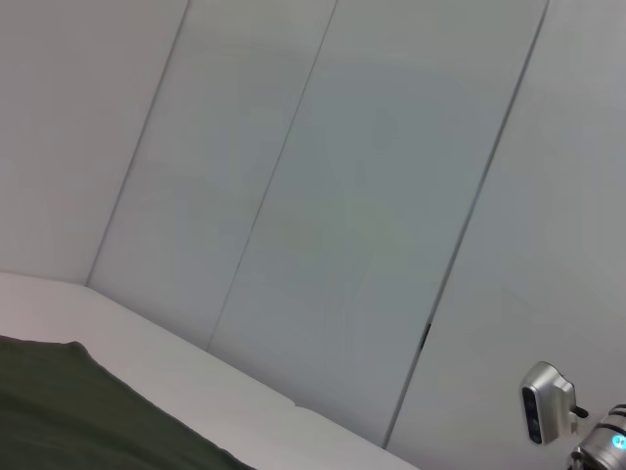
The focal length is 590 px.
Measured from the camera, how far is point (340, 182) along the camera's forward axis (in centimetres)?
103.6

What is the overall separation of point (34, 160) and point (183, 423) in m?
0.621

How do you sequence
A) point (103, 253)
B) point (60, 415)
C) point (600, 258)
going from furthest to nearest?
point (103, 253)
point (600, 258)
point (60, 415)

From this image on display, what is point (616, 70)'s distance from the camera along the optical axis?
875 millimetres

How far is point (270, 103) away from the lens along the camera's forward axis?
3.696 feet

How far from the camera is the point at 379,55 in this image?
1.047 m

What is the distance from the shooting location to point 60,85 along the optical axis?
1069mm

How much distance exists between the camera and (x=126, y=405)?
0.664 m

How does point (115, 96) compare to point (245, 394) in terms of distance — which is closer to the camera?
point (245, 394)

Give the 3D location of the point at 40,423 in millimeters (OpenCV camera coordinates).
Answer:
(-241, 168, 545)

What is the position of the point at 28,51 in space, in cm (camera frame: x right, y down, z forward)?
(-46.6, -31.5, 101.0)

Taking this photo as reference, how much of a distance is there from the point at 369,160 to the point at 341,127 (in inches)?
3.28

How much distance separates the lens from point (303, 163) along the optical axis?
3.526ft

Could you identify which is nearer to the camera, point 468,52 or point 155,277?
point 468,52

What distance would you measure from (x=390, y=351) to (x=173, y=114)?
25.60 inches

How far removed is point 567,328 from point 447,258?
0.196 meters

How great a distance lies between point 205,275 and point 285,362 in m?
0.232

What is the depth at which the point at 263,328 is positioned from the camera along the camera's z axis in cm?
105.1

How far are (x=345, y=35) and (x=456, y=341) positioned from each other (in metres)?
0.573

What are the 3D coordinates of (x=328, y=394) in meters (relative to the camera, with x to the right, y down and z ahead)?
(0.036, 0.255, 0.978)

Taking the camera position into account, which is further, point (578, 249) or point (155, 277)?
point (155, 277)

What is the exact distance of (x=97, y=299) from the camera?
1.146m

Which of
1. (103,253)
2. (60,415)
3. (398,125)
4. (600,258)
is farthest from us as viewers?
(103,253)
